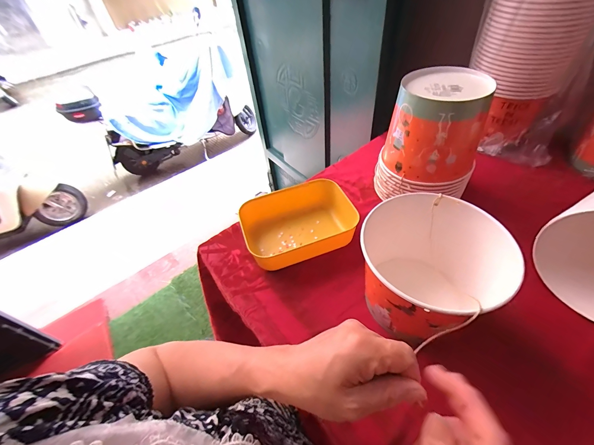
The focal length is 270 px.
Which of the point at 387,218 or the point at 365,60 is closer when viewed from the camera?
the point at 387,218

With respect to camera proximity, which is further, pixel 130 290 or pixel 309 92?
pixel 130 290

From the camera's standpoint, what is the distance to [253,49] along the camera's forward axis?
107.4 cm

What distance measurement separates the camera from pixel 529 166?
1.876ft

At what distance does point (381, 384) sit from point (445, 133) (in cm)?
35.3

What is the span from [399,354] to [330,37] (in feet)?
2.553

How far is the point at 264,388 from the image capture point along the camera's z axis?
0.764 feet

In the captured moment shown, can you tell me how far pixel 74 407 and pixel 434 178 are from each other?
0.510 m

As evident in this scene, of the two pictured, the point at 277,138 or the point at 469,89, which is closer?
the point at 469,89

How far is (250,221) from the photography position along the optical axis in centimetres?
50.2

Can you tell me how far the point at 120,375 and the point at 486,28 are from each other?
0.762m

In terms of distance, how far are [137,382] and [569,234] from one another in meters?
0.626

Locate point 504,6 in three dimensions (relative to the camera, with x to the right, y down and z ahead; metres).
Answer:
(0.350, -0.365, 0.452)

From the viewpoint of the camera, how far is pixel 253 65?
1.117 meters

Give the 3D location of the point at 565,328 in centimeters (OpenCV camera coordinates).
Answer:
(36.0, 14.2, 36.0)

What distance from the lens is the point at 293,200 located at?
515 millimetres

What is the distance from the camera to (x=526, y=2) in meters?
0.423

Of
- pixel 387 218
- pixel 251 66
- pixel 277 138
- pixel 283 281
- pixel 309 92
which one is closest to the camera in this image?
pixel 387 218

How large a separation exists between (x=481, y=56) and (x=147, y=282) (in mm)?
1688

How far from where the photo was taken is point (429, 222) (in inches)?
13.85

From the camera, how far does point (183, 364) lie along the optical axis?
11.84 inches

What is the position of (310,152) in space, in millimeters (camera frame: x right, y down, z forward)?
(70, -364, 1396)

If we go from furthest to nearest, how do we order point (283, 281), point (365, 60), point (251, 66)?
point (251, 66)
point (365, 60)
point (283, 281)
